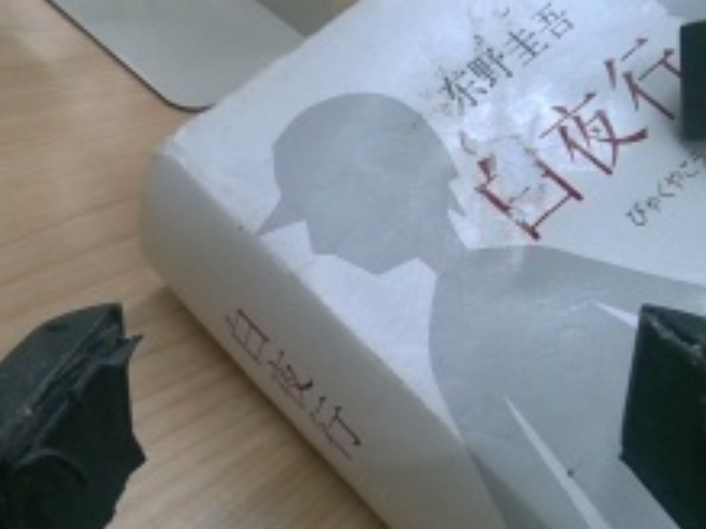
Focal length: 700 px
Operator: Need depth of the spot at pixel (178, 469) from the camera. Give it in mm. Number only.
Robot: 146
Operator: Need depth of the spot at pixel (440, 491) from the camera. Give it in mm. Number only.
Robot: 130
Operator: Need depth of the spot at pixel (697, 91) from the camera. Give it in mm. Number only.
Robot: 142
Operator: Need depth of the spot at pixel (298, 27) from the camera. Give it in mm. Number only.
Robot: 302
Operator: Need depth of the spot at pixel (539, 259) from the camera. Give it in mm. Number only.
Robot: 150
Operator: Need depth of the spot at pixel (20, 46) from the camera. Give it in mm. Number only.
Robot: 239
